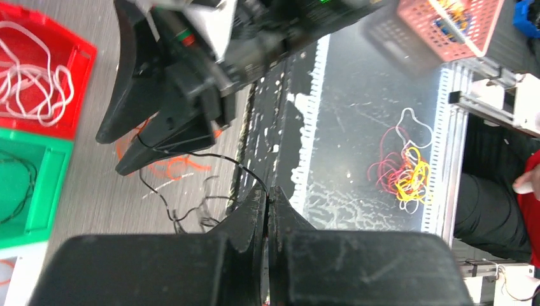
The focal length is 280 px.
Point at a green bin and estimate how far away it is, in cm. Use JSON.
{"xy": [28, 150], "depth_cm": 33.2}
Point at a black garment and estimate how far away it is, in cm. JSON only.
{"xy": [490, 224], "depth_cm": 76.2}
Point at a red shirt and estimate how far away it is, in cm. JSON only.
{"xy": [525, 207], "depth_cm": 79.2}
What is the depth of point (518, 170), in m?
0.840
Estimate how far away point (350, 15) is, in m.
0.152
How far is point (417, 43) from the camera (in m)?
0.629
